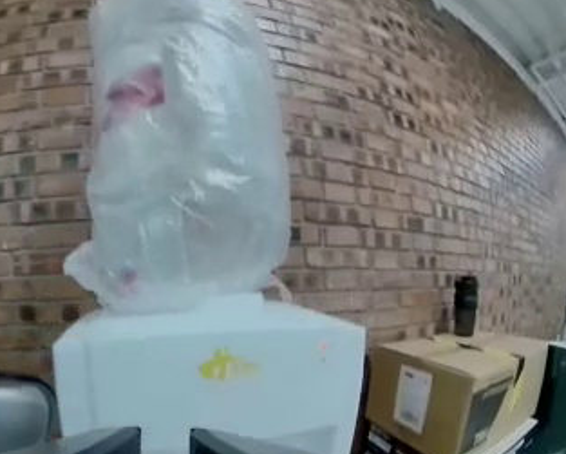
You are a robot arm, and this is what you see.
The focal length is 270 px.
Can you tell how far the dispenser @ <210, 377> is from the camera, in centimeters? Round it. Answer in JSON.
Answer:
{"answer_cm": 19}
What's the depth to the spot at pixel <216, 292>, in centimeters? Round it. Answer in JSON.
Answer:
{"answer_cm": 27}
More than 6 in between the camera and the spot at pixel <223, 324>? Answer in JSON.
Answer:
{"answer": true}
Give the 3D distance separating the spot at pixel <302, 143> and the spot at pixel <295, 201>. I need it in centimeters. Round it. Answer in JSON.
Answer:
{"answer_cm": 17}
